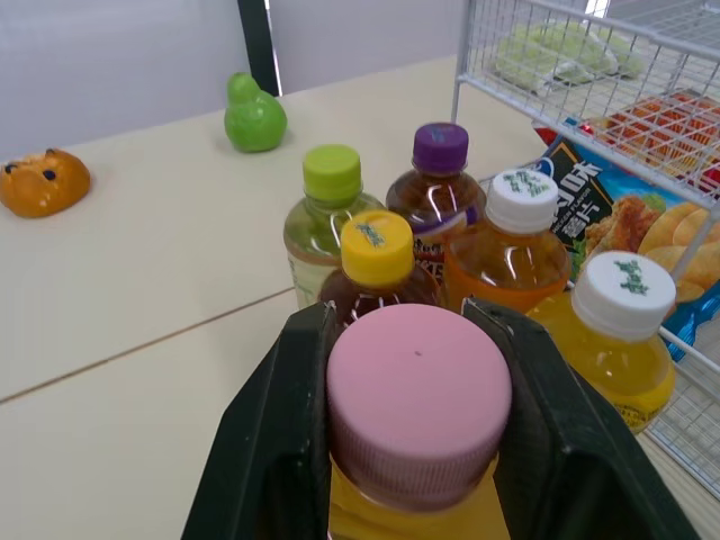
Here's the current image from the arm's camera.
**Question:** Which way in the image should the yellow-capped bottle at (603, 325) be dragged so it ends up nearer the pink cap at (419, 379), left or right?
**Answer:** left

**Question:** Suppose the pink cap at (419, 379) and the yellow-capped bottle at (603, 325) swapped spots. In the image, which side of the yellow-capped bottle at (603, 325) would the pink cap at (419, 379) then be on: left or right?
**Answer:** right

